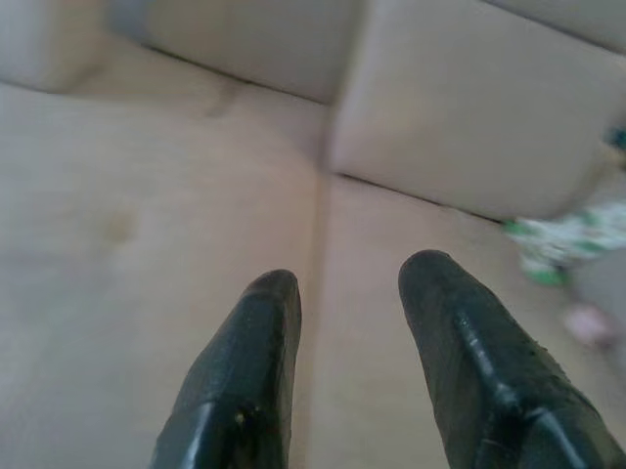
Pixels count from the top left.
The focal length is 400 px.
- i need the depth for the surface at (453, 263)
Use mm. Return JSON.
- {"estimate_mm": 90}
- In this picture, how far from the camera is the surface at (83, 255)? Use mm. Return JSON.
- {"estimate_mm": 505}
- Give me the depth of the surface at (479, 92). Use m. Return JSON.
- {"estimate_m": 0.826}
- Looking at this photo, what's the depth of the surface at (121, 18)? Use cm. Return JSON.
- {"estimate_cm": 104.6}
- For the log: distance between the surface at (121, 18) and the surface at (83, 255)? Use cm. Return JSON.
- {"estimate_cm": 84.3}
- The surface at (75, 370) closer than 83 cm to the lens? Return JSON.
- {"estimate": true}
